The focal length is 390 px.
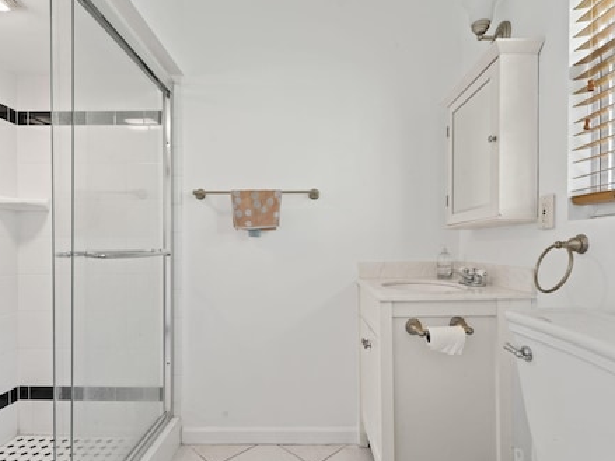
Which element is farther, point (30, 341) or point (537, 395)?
point (30, 341)

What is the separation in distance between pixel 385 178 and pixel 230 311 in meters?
1.06

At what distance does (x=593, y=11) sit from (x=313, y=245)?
1.35 meters

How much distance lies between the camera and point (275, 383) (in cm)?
195

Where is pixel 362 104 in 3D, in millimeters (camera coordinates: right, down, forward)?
(280, -643, 2016)

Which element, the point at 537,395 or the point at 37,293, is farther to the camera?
the point at 37,293

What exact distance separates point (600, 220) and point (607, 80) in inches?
15.0

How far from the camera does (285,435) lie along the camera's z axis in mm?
1907

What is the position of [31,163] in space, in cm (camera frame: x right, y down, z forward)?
(-144, -35, 203)

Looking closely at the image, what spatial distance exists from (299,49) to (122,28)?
852 millimetres

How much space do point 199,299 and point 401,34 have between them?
171 cm

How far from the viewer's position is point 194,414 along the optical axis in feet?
6.31

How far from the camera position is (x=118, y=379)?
141 cm

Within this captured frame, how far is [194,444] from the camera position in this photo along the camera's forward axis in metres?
1.89

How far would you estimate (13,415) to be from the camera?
1.93 m

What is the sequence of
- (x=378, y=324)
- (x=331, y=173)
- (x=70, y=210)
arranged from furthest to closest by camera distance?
(x=331, y=173) > (x=378, y=324) > (x=70, y=210)

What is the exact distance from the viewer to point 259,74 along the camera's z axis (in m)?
2.02

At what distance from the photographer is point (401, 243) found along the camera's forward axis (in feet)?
6.54

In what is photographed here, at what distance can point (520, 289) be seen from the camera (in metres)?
1.40

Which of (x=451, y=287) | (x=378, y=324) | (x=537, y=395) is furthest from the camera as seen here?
(x=451, y=287)

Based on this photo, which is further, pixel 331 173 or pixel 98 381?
pixel 331 173

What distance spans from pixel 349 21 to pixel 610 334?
186cm

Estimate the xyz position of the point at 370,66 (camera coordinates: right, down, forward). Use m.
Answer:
(0.32, -0.84, 2.02)
